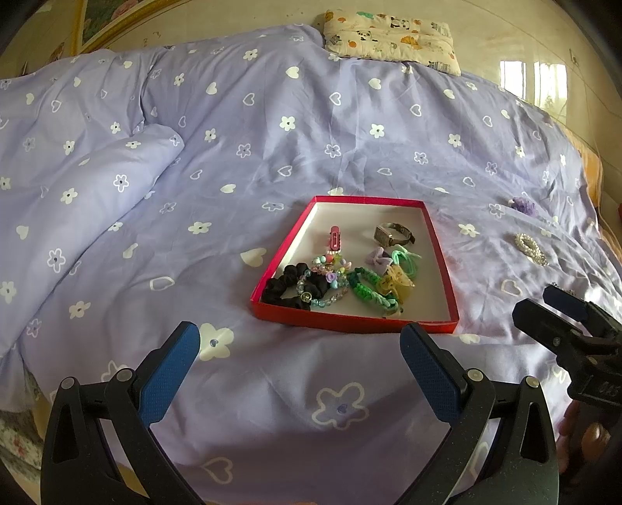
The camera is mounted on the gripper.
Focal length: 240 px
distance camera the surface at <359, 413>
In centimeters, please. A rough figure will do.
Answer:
Depth: 14 cm.
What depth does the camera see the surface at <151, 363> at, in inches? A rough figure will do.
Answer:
Around 3 in.
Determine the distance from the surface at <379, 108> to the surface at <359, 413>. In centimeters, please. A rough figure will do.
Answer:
I get 68 cm.
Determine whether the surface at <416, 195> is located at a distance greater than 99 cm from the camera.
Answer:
no
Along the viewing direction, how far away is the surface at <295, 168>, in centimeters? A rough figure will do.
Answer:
Roughly 56 cm from the viewpoint.
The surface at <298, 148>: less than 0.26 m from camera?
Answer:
no
